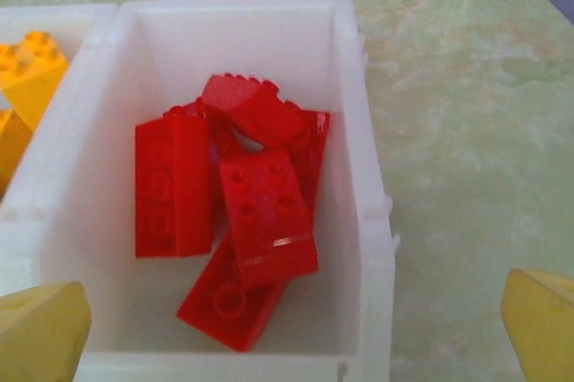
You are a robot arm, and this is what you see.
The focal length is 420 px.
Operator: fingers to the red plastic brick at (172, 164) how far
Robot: 4.4 in
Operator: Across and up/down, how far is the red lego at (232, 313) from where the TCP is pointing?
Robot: left: 0.9 in and down: 2.5 in
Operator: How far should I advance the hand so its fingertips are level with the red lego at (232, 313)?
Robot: 2.1 in
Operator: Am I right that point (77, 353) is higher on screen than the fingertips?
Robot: no
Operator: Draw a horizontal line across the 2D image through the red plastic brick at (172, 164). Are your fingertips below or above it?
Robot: below
